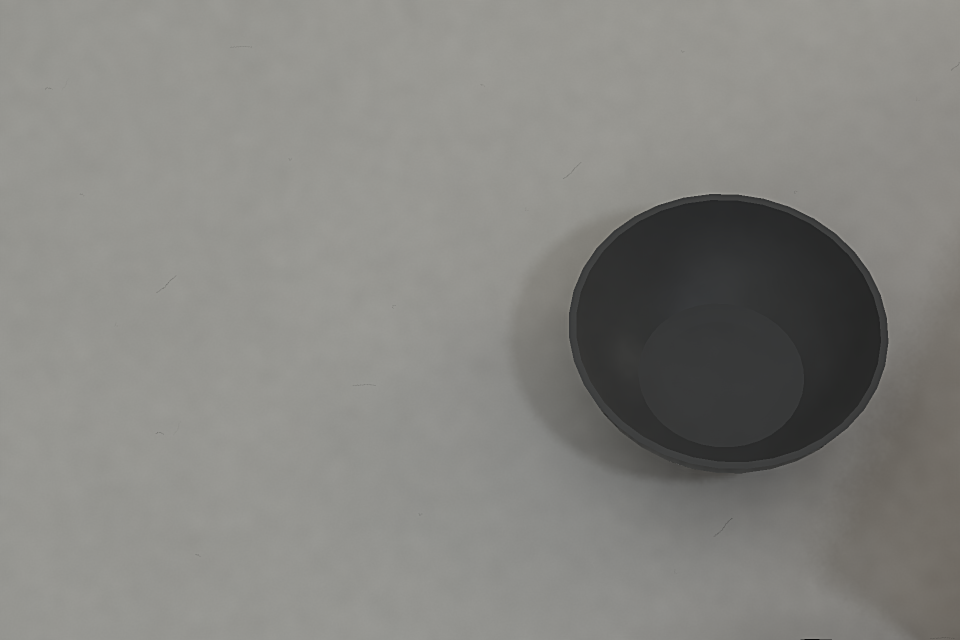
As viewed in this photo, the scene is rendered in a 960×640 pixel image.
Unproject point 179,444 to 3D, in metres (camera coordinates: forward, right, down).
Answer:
(1.223, -0.123, 0.051)

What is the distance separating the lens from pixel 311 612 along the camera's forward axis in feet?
3.886

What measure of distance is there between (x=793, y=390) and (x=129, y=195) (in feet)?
0.975

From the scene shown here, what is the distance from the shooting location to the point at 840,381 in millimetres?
1220

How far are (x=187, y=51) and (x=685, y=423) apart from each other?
0.939ft

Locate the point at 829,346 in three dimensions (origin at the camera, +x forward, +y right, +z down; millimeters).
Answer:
(1232, 144, 11)

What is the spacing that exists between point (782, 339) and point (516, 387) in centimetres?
11.3

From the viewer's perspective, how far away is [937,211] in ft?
4.210

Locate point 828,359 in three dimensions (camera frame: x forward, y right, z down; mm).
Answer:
(1231, 144, 16)

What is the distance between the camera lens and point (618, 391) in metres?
1.220

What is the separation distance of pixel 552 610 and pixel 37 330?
250mm

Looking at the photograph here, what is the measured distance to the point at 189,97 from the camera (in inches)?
51.64

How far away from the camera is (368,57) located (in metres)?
1.323

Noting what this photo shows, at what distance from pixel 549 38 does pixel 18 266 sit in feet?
0.843

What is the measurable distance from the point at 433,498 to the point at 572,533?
2.30 inches

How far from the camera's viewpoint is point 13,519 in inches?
47.43

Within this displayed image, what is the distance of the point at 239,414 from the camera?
1230mm

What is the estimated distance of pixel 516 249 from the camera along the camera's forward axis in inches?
50.09
